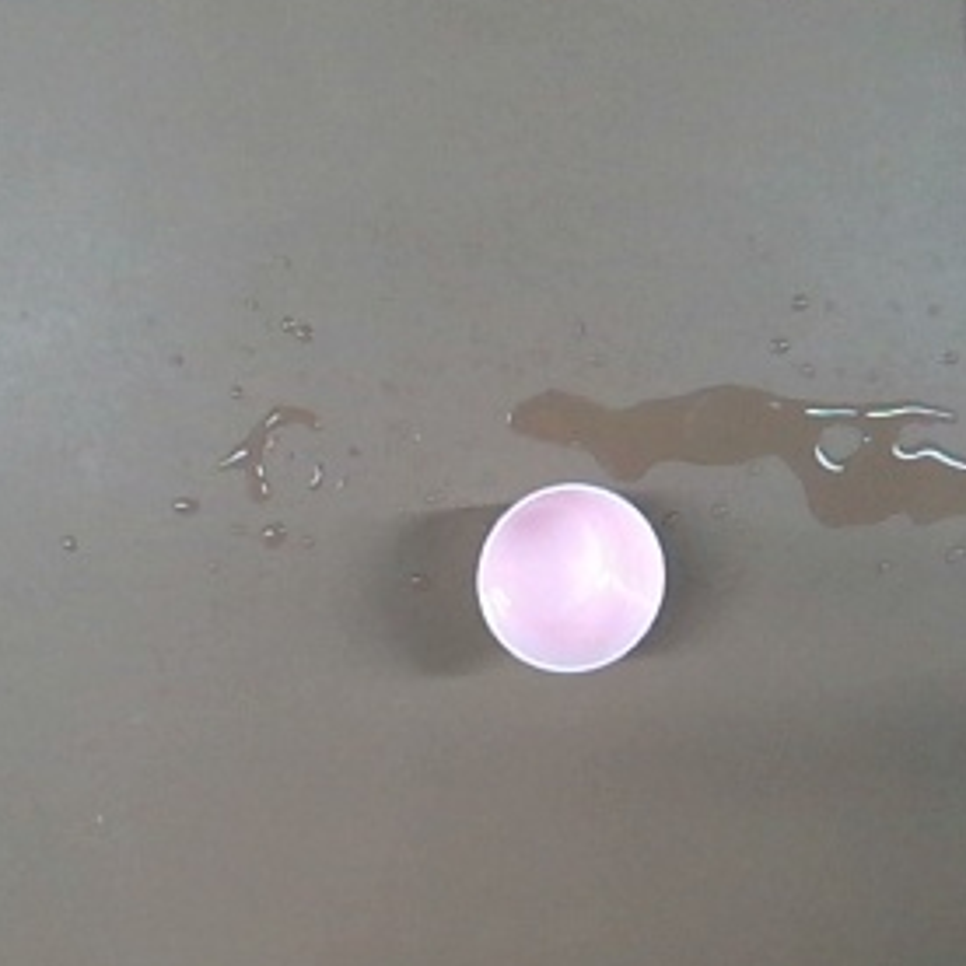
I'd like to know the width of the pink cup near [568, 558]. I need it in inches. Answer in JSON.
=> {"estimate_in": 3.2}
